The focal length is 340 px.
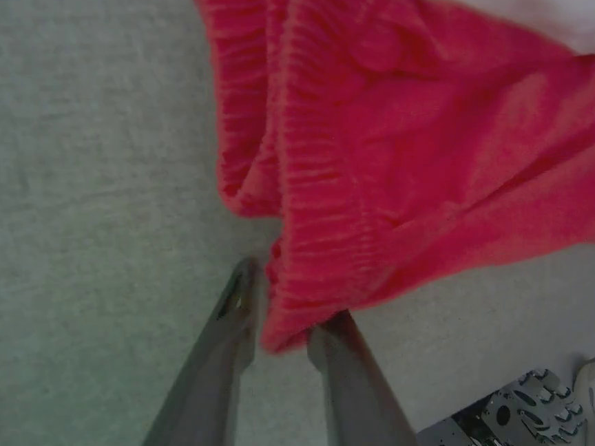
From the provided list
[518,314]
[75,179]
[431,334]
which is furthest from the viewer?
[518,314]

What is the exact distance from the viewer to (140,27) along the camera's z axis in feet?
0.29

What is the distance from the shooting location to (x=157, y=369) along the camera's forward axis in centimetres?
9.8

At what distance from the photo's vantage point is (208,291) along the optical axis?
0.331 ft

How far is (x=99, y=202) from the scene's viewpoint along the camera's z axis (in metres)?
0.09

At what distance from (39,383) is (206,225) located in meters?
0.06

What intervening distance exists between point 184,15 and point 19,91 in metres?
0.05

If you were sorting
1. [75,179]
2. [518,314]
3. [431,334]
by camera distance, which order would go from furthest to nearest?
[518,314]
[431,334]
[75,179]

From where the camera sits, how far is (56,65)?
0.276 ft

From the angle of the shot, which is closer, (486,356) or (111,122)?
(111,122)

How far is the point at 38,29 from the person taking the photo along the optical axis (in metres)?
0.08

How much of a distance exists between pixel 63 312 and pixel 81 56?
6.8 cm

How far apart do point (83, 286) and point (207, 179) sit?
44mm

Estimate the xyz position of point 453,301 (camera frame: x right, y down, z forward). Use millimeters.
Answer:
(63, 32, 138)

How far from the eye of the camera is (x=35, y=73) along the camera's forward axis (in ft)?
0.27

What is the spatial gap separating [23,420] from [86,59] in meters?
0.10

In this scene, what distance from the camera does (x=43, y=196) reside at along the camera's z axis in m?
0.09

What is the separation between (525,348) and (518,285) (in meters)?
0.04

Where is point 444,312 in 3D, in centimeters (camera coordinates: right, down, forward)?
(5.9, 3.6, 13.7)

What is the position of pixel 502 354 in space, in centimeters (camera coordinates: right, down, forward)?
(9.7, 6.3, 16.0)

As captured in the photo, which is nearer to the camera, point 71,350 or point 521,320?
point 71,350

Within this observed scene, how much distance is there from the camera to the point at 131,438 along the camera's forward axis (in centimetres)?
9.7
